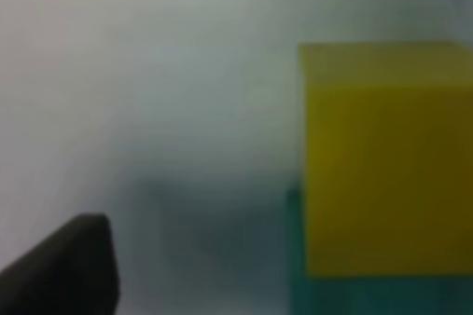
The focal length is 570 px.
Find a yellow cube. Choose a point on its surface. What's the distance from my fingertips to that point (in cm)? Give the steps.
Where the fingertips would meet: at (311, 233), depth ≈ 12.0 cm
Yellow cube: at (405, 157), depth ≈ 10.4 cm
Ahead = object depth − fingertip depth = 10.4 − 12.0 = -1.6 cm
Right of the fingertips ≈ 1.7 cm
Down from the fingertips ≈ -1.8 cm
Distance = √(ahead² + right² + down²) = √((-1.6)² + 1.7² + (-1.8)²) = 2.9 cm
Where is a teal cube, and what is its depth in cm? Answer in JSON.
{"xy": [391, 294], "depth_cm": 11.5}
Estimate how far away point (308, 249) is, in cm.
10.7
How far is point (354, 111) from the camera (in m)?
0.101
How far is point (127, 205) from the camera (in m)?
0.139
